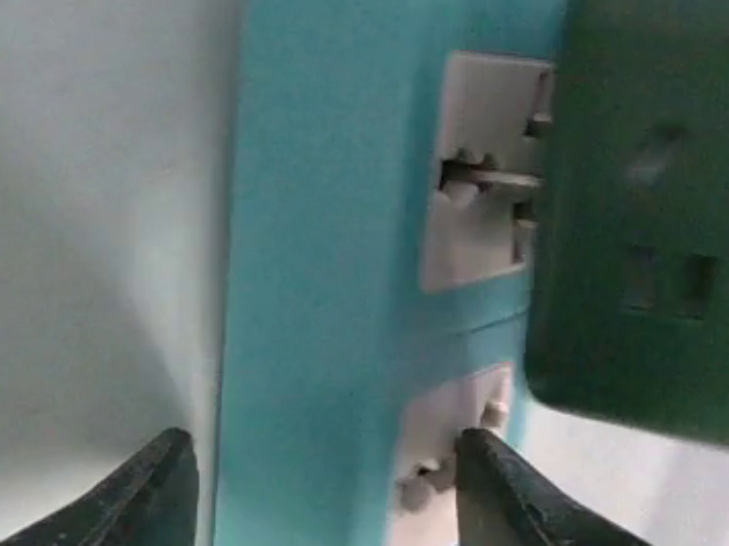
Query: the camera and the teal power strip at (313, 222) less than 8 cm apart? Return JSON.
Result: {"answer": false}
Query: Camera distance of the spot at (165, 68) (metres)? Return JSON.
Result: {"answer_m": 0.133}
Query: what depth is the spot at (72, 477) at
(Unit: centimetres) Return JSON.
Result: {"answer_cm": 13.7}
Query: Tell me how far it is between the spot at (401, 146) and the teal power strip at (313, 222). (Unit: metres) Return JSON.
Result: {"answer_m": 0.018}
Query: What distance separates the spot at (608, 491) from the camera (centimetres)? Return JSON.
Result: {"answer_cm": 26.5}
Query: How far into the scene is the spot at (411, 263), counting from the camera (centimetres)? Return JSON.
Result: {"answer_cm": 12.1}
